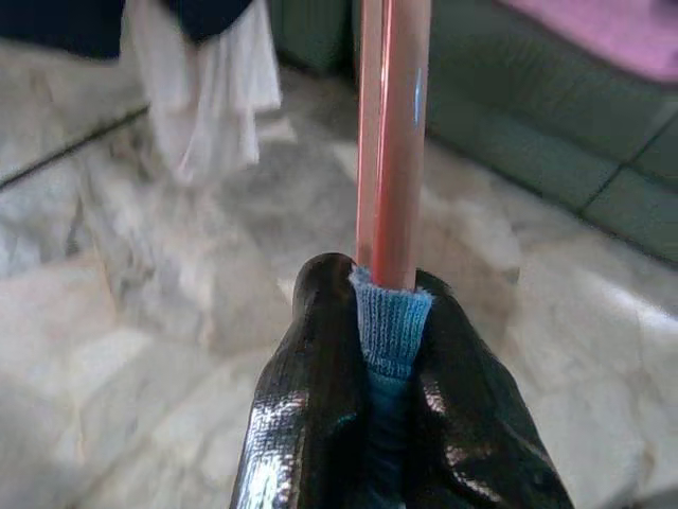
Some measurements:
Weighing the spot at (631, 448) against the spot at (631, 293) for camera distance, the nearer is the spot at (631, 448).
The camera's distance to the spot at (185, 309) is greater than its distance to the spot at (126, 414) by 11.6 cm.
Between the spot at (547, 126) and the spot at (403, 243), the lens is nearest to the spot at (403, 243).
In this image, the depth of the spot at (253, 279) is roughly 89.5 cm.
